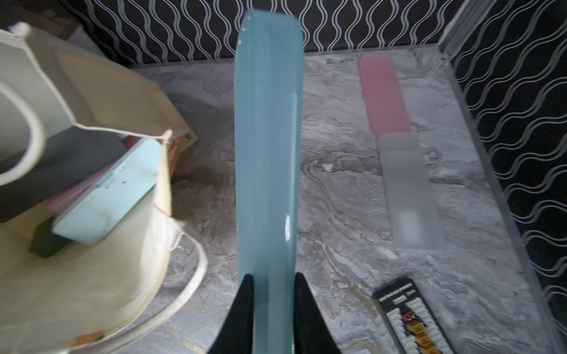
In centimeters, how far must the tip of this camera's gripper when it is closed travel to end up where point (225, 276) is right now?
30.3

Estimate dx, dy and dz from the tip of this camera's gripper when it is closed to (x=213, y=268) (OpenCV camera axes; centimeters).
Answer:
(-11.5, 11.2, 26.9)

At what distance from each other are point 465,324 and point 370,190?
0.229m

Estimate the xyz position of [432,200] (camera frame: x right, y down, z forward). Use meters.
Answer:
(0.297, 0.046, 0.375)

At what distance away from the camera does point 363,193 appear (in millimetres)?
391

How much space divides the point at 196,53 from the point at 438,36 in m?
0.674

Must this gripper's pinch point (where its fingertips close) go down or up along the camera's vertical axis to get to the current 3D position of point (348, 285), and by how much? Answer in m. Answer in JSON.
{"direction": "down", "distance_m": 0.125}

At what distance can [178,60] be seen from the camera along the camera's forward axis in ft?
2.013

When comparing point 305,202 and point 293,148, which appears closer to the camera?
point 293,148

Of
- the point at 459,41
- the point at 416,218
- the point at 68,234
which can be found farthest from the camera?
the point at 459,41

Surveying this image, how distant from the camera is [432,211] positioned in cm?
36.8

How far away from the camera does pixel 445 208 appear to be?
0.367 metres

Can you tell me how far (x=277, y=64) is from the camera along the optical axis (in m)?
0.073

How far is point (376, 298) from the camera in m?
0.313

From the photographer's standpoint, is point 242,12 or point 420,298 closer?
point 420,298

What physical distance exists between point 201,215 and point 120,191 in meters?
0.144

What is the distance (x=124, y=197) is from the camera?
305mm

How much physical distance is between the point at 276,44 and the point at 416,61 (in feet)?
1.996

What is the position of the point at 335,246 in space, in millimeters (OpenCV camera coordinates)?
(108, 122, 360)

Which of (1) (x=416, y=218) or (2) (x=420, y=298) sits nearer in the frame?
(2) (x=420, y=298)

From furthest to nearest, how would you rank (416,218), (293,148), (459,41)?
1. (459,41)
2. (416,218)
3. (293,148)

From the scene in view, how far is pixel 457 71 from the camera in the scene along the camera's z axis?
0.462m

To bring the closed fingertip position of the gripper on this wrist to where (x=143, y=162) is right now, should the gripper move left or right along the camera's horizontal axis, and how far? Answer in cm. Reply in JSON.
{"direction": "left", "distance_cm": 19.8}

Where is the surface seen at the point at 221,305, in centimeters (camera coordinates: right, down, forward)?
(-9.3, 21.0, 34.0)

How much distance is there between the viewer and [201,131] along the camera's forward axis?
484 mm

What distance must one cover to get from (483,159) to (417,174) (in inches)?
5.32

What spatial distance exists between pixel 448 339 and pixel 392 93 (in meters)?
0.449
